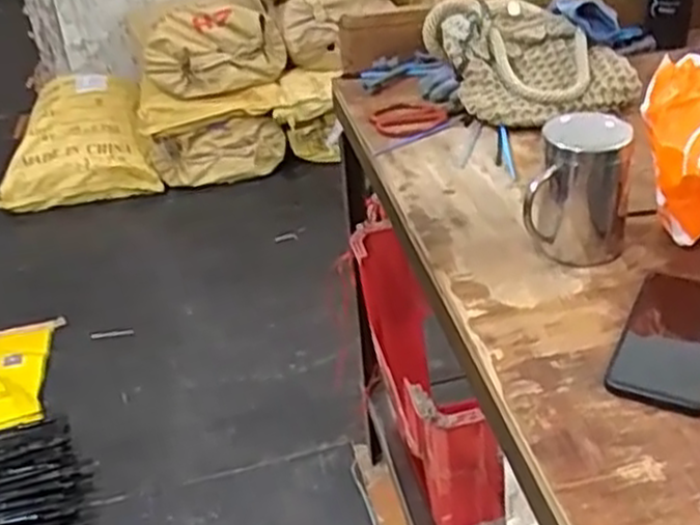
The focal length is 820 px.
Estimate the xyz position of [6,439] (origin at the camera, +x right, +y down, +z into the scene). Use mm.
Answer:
(-657, 338, 1623)

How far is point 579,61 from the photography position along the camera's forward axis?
3.278ft

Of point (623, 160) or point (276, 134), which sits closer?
point (623, 160)

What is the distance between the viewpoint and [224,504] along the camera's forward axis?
1462 mm

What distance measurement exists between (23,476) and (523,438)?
114.6 cm

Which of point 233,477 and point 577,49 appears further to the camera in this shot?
point 233,477

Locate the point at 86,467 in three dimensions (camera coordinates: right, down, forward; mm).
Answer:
(-465, 362, 1493)

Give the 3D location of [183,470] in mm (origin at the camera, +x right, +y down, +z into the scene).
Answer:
(-310, 387, 1562)

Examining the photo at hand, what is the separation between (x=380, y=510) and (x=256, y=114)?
49.55 inches

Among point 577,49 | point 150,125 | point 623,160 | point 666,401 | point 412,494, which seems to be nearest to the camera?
point 666,401

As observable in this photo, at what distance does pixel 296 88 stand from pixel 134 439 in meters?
1.068

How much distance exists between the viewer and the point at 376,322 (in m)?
1.254

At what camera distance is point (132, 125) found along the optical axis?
90.02 inches

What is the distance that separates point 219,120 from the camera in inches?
90.75

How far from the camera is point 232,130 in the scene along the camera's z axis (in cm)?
232.5

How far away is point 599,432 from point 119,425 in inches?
51.63

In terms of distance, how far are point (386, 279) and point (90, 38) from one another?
164.6 centimetres

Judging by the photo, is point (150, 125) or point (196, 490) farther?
point (150, 125)

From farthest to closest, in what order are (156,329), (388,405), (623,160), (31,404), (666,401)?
(156,329)
(31,404)
(388,405)
(623,160)
(666,401)

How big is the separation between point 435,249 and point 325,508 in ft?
2.619

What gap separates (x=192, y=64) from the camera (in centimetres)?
215.6

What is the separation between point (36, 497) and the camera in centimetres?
143.9

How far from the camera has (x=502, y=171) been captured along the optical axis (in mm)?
889
